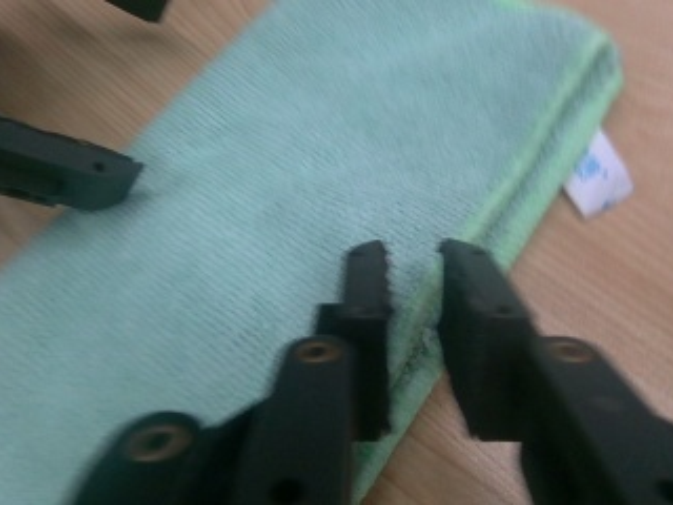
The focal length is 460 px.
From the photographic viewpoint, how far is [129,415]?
10.9 centimetres

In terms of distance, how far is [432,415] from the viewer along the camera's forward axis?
11.3cm

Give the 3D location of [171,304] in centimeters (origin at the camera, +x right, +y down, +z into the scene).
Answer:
(-4.3, 1.3, 12.3)

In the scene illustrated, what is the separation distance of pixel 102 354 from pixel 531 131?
0.13 meters

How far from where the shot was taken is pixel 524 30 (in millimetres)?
157

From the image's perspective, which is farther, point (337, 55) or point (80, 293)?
point (337, 55)

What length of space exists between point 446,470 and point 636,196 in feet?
0.34

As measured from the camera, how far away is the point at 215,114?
0.527 ft

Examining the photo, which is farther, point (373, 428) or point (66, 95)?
point (66, 95)

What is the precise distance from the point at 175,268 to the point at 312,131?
6.1 cm

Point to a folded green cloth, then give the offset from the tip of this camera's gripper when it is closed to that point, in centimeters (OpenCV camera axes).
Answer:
(276, 177), offset (-3.6, -2.9, 3.2)

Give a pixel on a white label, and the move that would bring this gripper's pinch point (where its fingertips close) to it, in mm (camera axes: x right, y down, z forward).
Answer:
[594,173], offset (64, -32, 28)

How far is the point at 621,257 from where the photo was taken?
0.430 ft

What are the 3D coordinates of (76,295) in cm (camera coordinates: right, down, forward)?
(-6.8, 1.1, 12.7)

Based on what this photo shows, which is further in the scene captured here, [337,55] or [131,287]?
[337,55]

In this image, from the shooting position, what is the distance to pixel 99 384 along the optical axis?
0.372ft

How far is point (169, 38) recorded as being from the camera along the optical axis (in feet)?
0.62

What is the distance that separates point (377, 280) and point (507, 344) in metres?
0.03

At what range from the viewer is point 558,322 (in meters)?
0.13
